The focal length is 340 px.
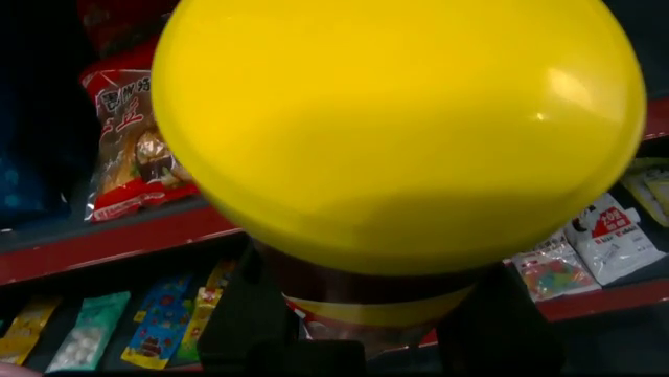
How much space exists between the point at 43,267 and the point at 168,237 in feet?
0.628

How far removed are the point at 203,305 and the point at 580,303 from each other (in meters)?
0.798

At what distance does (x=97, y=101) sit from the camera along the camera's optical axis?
0.498m

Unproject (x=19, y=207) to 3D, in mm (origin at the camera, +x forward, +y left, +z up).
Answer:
(468, 444, -17)

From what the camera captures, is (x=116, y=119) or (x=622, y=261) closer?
(x=116, y=119)

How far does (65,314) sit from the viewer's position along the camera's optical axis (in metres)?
0.884

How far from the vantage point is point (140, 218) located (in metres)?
0.432

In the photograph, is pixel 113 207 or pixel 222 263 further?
pixel 222 263

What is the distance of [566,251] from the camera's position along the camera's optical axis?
66.1 cm

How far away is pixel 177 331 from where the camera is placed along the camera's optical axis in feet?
2.589

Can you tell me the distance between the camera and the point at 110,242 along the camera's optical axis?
0.442 metres

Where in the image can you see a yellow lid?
(397, 125)

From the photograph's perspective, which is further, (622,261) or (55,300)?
(55,300)

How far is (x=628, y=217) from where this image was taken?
0.679 m

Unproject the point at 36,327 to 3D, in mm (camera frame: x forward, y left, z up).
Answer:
(867, 778, -339)

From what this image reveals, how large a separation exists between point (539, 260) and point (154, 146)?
0.703 meters

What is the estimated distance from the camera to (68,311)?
890mm

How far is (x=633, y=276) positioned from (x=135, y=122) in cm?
88.1
